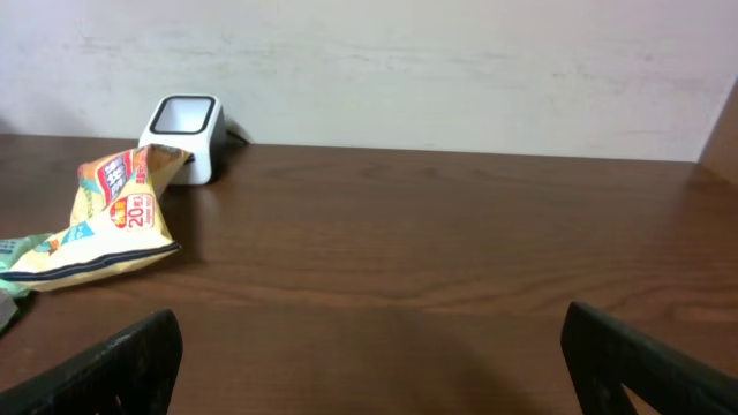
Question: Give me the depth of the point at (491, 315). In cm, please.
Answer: Around 31.5cm.

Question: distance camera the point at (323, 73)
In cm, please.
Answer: It's roughly 55.5cm from the lens.

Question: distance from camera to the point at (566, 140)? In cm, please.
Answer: 60.1cm from the camera.

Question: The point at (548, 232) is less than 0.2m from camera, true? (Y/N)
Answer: N

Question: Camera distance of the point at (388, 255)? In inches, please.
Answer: Maybe 15.0in.

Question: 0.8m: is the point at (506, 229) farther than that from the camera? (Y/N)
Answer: N

